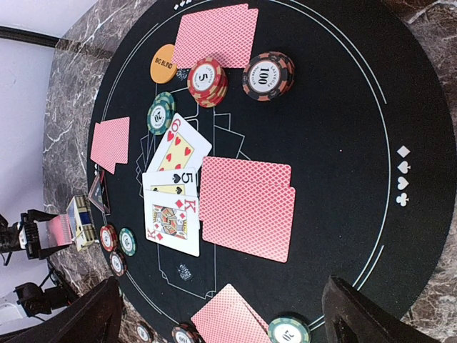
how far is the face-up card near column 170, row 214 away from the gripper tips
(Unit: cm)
My estimate: 17.9 centimeters.
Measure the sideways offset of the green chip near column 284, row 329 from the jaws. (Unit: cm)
Should be 5.5 centimeters right.
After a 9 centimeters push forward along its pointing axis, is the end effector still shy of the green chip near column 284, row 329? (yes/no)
No.
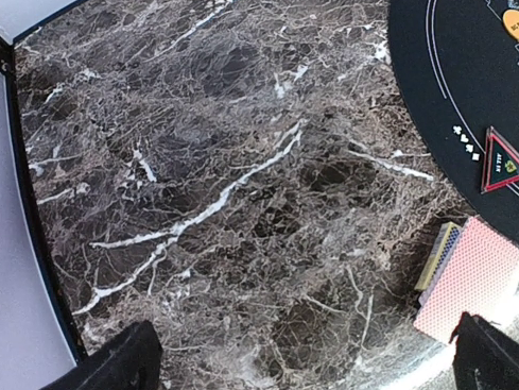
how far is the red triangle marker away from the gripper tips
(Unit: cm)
My estimate: 31.6 centimeters.
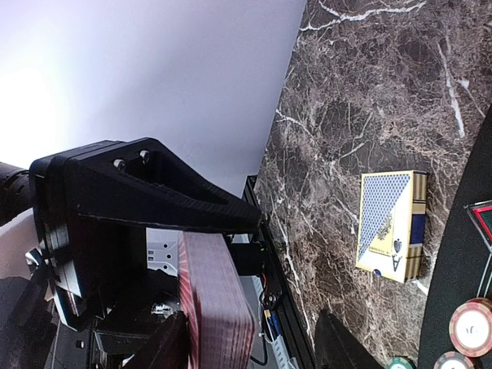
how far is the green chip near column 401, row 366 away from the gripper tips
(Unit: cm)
My estimate: 19.6 centimeters.
